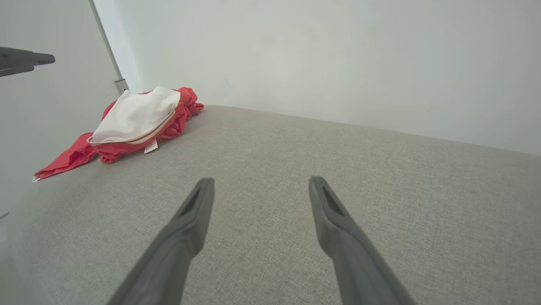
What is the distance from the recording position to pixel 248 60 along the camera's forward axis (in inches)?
29.23

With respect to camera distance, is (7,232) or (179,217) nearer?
(179,217)

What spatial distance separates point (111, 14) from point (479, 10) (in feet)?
4.057

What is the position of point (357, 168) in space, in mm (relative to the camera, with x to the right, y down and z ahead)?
(113, 20, 306)

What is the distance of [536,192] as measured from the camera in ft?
0.783

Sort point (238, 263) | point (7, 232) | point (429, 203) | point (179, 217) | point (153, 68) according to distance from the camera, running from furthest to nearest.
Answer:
point (153, 68)
point (7, 232)
point (429, 203)
point (238, 263)
point (179, 217)

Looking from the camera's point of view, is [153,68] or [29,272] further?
[153,68]

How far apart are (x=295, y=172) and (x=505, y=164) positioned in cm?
27.0

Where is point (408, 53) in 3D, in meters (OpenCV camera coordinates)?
(0.284, -0.203, 0.500)

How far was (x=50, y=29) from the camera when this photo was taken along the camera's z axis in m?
0.885

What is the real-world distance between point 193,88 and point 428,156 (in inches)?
33.55

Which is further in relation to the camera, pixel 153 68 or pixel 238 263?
pixel 153 68

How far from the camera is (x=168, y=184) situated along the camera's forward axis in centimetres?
33.0

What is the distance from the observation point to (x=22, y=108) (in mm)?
842

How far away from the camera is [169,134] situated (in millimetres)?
465

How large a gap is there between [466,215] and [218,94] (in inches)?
31.94

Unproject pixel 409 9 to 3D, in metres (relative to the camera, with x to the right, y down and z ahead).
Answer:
(0.268, -0.273, 0.472)

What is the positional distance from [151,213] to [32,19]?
1.045m

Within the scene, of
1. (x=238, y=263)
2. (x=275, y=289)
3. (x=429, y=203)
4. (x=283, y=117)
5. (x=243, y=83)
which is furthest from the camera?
(x=243, y=83)

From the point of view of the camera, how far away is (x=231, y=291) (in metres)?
0.191

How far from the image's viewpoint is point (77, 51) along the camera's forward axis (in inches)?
38.04

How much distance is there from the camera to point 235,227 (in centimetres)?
24.5

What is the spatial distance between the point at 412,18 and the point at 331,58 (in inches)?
7.04
